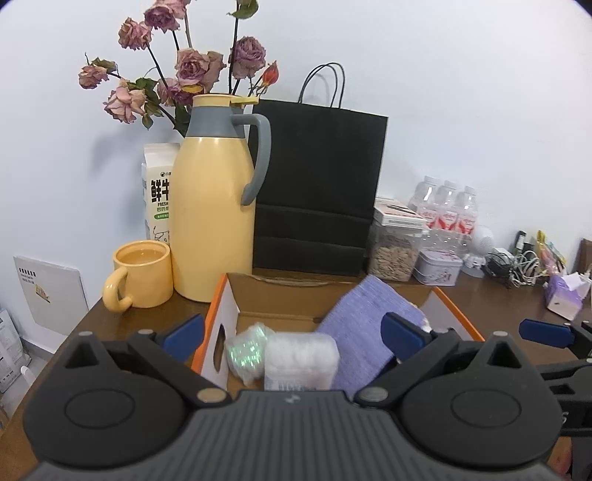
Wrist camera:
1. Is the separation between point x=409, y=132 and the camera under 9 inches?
no
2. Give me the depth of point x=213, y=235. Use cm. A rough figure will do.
about 38 centimetres
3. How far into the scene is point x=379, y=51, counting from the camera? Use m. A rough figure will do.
about 0.50 metres
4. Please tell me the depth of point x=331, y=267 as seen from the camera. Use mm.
about 561 millimetres
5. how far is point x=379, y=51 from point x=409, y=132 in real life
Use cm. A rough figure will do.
about 21 centimetres
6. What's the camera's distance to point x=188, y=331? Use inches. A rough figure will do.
about 5 inches
